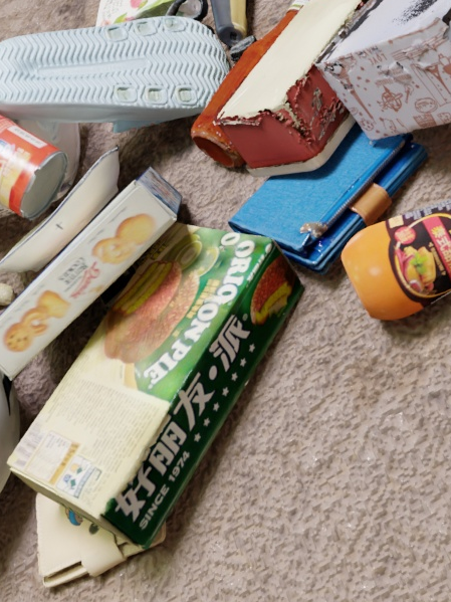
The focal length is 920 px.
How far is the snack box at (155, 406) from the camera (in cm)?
69.3
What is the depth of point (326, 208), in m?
0.70
